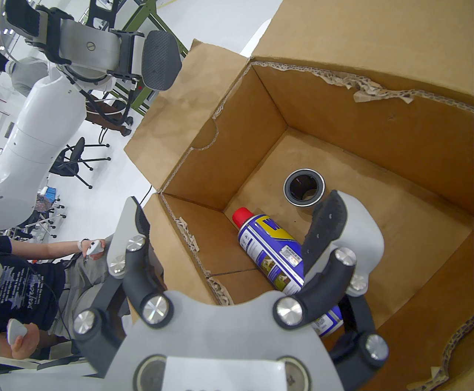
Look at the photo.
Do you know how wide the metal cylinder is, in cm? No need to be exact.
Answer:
5 centimeters
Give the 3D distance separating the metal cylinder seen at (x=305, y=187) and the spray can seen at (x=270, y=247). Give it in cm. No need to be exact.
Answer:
10 centimeters
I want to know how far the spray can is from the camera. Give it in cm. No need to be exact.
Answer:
23 centimeters
